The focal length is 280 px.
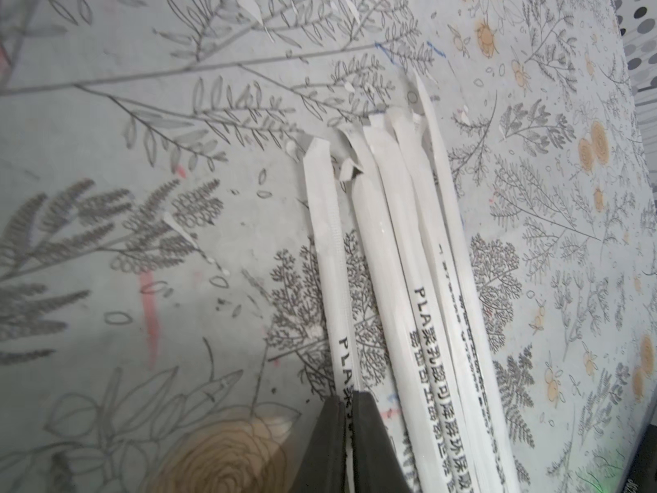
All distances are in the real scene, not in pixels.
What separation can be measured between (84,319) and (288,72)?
0.302 feet

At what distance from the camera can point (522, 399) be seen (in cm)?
15.5

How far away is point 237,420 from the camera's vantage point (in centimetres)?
8.4

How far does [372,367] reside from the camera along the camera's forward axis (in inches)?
4.12

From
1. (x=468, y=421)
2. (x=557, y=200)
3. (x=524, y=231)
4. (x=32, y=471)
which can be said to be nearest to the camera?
(x=32, y=471)

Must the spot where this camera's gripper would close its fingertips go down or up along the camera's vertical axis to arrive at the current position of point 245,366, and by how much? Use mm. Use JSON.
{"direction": "up", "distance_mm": 17}

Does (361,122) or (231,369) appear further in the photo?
(361,122)

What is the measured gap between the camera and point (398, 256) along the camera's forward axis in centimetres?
11.3

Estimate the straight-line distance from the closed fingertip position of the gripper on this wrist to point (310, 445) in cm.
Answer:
2.7

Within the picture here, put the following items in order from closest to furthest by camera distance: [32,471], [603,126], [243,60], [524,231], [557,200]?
1. [32,471]
2. [243,60]
3. [524,231]
4. [557,200]
5. [603,126]

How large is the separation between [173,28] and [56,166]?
0.160 feet

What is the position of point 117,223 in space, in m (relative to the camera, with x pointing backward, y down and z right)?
(-0.075, -0.006, -0.054)

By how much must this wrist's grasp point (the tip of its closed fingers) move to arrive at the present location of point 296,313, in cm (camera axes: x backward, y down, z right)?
(0.0, -3.0, -1.7)

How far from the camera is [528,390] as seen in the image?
15.9cm

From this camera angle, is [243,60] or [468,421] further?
[468,421]

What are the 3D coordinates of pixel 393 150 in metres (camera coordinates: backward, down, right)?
(-0.116, -0.038, 0.028)

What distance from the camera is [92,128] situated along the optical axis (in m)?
0.07

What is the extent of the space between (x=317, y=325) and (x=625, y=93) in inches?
17.39

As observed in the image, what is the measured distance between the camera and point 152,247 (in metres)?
0.08

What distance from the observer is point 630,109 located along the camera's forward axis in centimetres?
30.2

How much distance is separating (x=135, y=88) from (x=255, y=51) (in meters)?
0.04

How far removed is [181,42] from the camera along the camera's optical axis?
86mm

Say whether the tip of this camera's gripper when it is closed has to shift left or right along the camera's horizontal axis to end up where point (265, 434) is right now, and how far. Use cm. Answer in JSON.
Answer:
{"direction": "left", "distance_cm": 2.5}

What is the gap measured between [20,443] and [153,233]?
0.05m

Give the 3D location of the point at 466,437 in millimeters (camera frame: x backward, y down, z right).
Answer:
(-117, 78, 60)

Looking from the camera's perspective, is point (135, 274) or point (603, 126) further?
point (603, 126)

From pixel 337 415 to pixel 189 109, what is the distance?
9.5cm
